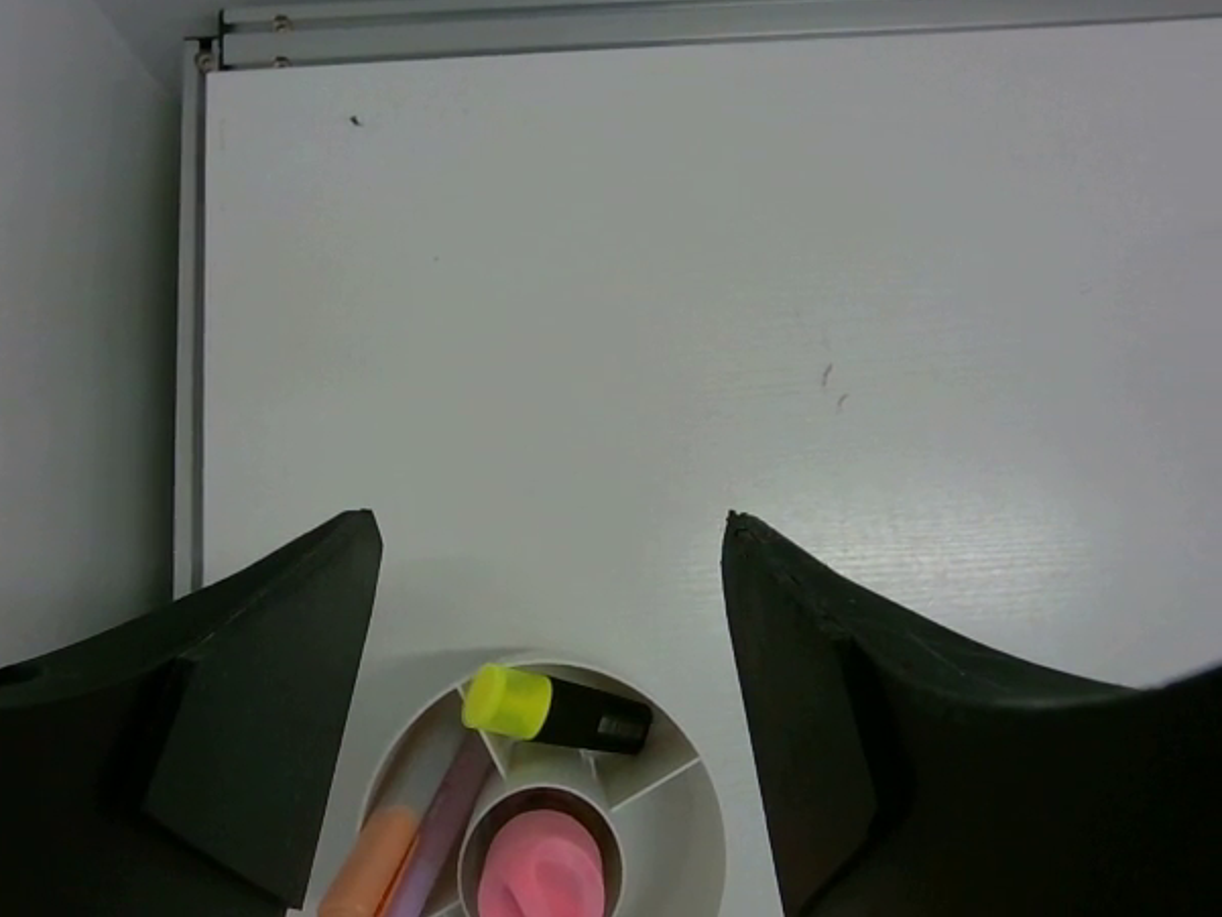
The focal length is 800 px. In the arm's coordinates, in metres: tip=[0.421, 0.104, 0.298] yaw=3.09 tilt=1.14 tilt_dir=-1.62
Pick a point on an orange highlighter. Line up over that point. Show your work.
Orange highlighter: pixel (360, 889)
Spot straight below the gripper: (565, 608)
Offset right in the image ≈ -0.073 m
Offset up in the image ≈ -0.105 m
Image right, in the arm's axes = (cos(yaw), sin(yaw)) = (cos(3.09), sin(3.09)) = (-0.999, 0.052)
Image up, in the arm's axes = (-sin(yaw), cos(yaw)) = (-0.052, -0.999)
Move = offset right * image right + offset up * image up = -0.073 * (-0.999, 0.052) + (-0.105) * (-0.052, -0.999) = (0.078, 0.101) m
Goal = tip + move = (0.421, 0.104) + (0.078, 0.101) = (0.499, 0.205) m
Length of the move = sqrt(0.078^2 + 0.101^2) = 0.128 m
Lined up before moving (within 0.02 m)? 0.128 >= 0.02, so no
